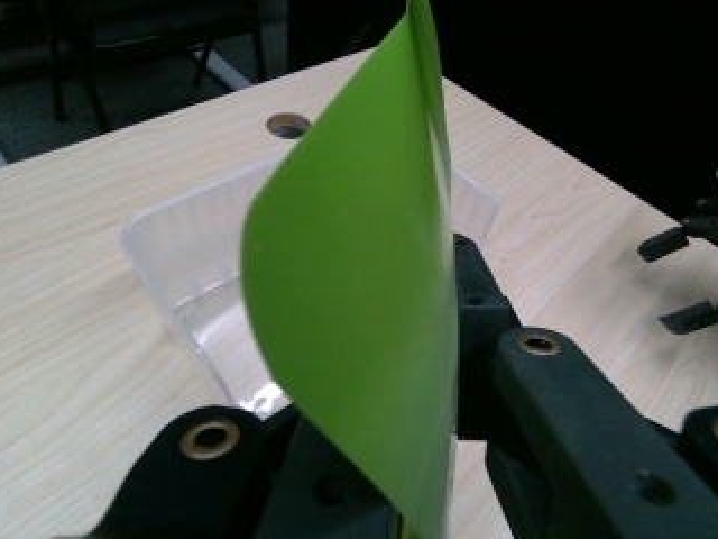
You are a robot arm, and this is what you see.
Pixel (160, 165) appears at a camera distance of 47.2 centimetres.
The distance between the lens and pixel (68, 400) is 32.1 centimetres.
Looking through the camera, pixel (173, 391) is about 33.3 centimetres away.
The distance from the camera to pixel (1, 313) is 35.5 centimetres.
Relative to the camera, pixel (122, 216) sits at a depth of 42.5 centimetres.
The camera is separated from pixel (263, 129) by 53.0 centimetres.
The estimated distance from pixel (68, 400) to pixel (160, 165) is 23.6 centimetres.
